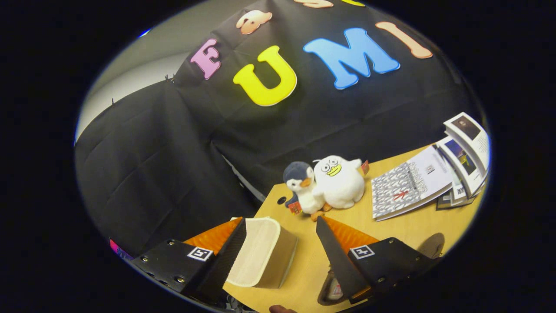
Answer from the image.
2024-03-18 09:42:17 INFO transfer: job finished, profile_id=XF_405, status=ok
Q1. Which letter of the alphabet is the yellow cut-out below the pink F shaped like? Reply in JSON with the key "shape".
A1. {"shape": "U"}

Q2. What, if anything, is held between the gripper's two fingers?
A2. Nothing

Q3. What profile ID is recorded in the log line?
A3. XF_405

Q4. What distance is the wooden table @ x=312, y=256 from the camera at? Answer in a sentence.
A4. Its depth is about 28.0 cm.

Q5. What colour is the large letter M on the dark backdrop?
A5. Blue

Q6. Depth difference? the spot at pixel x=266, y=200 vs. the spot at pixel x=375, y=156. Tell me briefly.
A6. Just about 12.5 cm.

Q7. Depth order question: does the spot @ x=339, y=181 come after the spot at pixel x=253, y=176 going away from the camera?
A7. No

